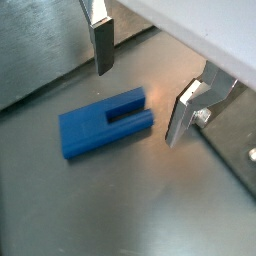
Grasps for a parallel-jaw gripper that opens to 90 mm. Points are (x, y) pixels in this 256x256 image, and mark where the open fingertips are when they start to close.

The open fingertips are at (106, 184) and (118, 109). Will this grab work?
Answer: No

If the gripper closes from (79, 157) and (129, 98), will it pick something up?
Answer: No

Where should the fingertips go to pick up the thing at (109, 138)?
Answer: [[98, 95], [125, 159]]

